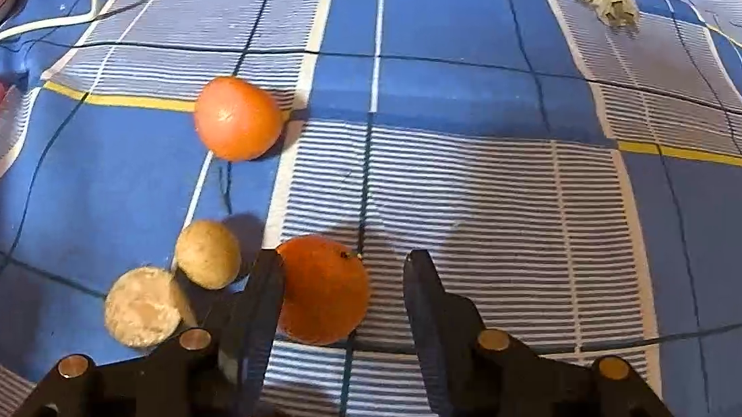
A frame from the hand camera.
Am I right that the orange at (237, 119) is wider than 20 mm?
Yep
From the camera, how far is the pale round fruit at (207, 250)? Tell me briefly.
Close to 145 mm.
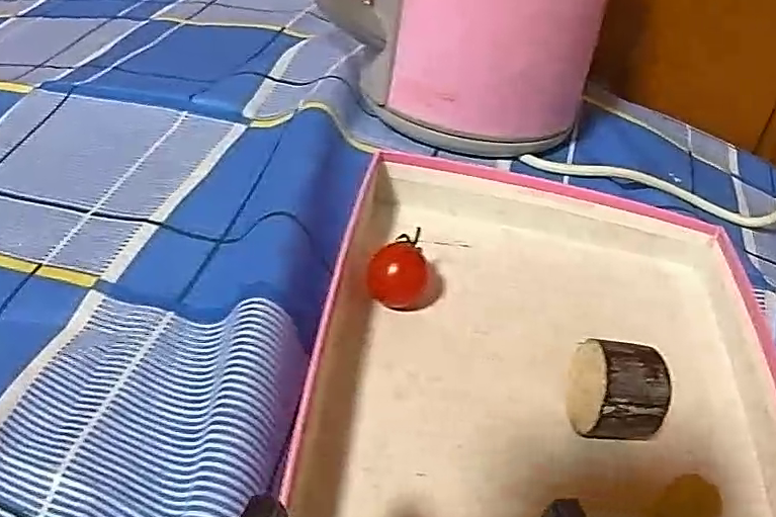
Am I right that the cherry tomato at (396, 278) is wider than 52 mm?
Nope
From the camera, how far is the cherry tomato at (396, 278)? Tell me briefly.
Close to 244 mm.
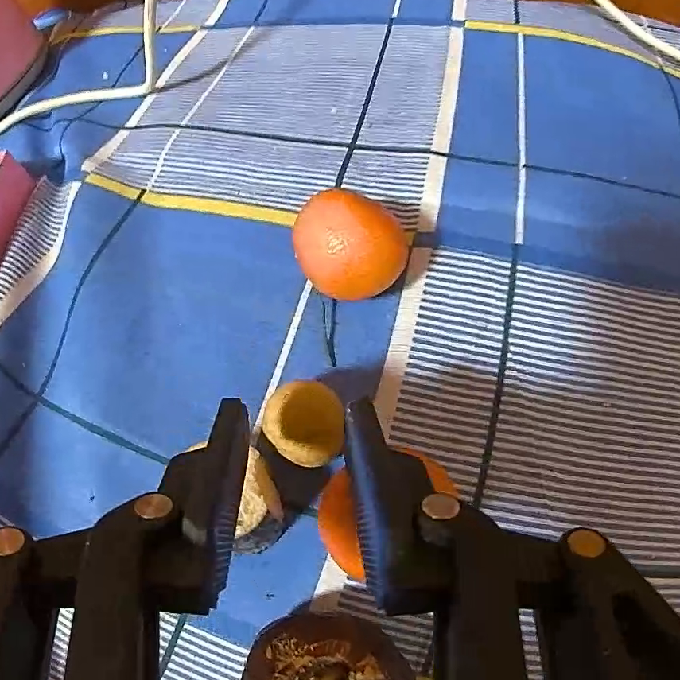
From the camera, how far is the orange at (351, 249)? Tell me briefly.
Close to 156 mm.
